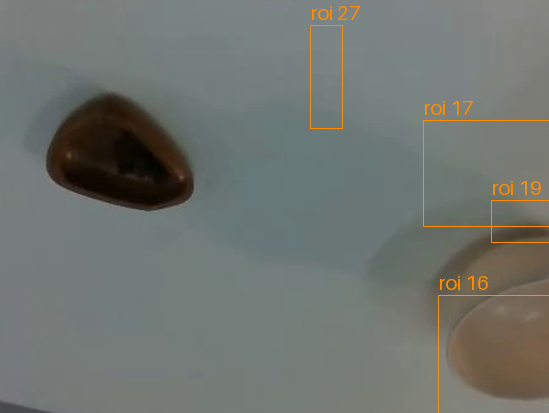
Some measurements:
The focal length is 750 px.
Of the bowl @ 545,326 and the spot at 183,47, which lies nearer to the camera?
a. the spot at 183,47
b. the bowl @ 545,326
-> a. the spot at 183,47
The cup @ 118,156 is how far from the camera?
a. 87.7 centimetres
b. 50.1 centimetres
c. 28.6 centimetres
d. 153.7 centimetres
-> b. 50.1 centimetres
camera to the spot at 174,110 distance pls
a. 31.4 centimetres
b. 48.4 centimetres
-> b. 48.4 centimetres
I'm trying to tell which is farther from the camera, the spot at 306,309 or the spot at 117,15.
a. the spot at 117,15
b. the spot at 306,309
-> b. the spot at 306,309
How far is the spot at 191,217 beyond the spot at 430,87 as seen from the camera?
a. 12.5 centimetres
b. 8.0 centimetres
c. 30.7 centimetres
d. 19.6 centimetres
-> b. 8.0 centimetres
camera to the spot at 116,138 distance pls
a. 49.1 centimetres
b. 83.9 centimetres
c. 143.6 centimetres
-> a. 49.1 centimetres
